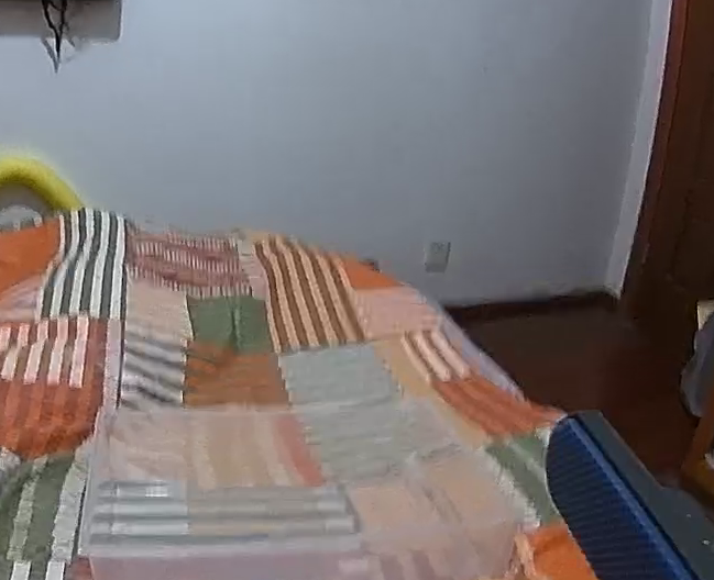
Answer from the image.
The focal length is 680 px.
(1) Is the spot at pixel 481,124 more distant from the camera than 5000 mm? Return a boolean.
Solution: false
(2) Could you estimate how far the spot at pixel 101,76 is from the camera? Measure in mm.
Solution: ~1522 mm
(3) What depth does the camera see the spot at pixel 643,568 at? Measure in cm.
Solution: ~8.7 cm
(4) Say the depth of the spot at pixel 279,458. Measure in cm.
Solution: ~59.9 cm
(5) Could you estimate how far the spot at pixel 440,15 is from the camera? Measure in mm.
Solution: ~1857 mm
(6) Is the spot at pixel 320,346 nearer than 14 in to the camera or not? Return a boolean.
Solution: false
